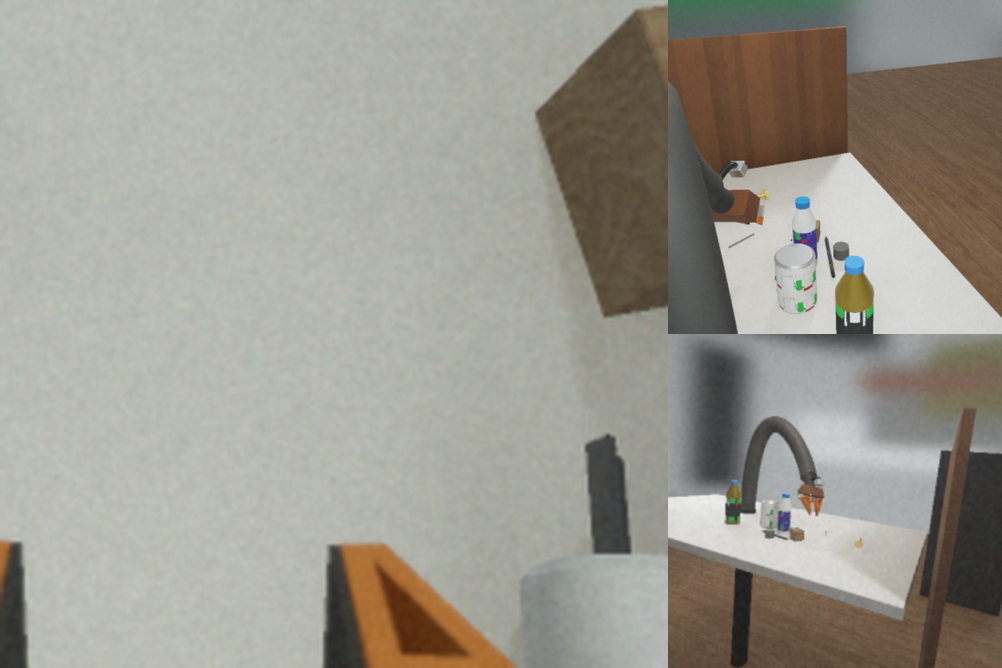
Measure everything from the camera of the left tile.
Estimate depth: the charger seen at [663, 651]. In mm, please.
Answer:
174
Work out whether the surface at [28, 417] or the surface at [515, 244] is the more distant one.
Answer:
surface at [515, 244]
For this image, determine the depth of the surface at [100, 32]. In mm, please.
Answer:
210
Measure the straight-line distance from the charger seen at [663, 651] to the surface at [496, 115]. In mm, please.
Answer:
94
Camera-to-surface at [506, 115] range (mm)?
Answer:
227
